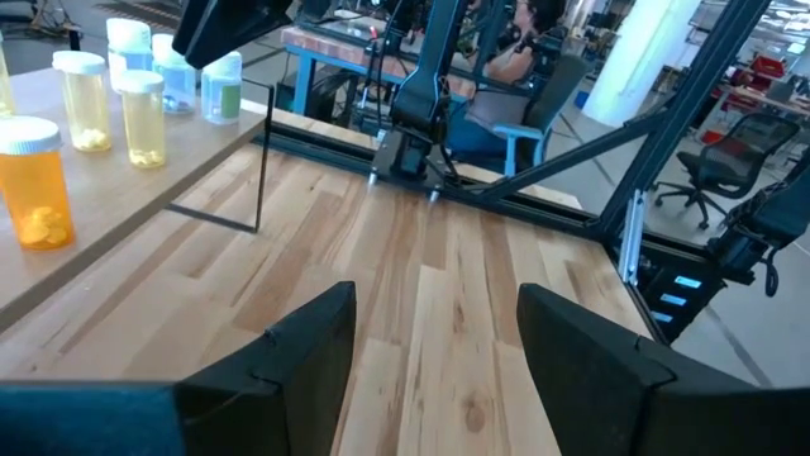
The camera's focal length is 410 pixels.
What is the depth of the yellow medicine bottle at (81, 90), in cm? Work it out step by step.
Physical size ~ 6.5 cm
Opposite edges: (78, 52), (86, 150)
Apparent size = sqrt((86 - 78)**2 + (150 - 52)**2) = 98 px
Distance from the camera = focal length * physical size / apparent size = 410 * 6.5 / 98 = 27.2 cm
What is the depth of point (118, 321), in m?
0.353
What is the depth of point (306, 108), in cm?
178.2
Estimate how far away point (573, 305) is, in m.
0.091
